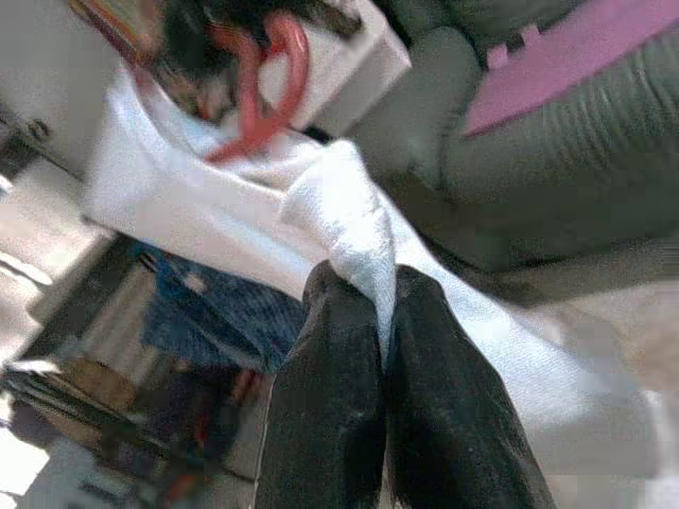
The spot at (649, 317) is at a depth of 83 centimeters.
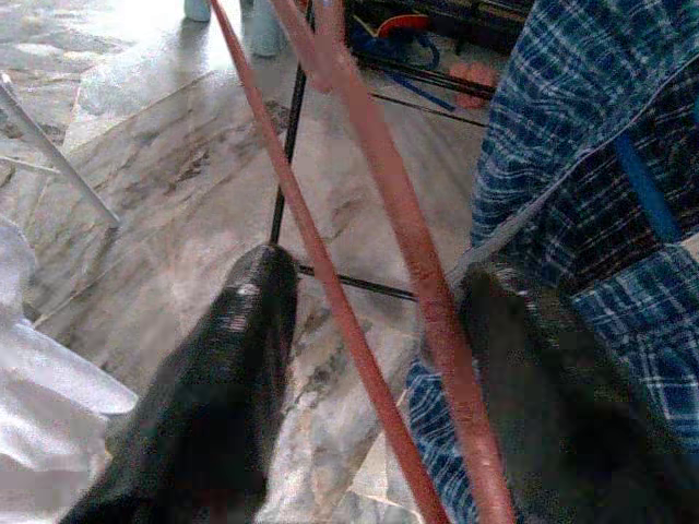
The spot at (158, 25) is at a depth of 112 centimeters.
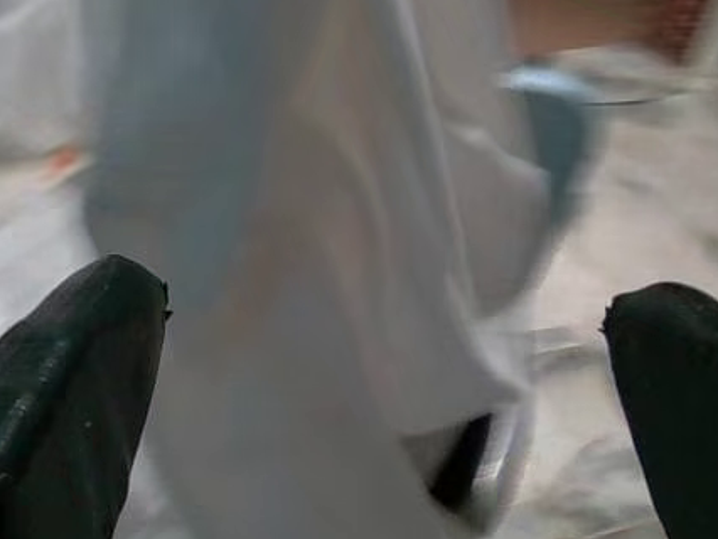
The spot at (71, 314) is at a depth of 7 centimeters.
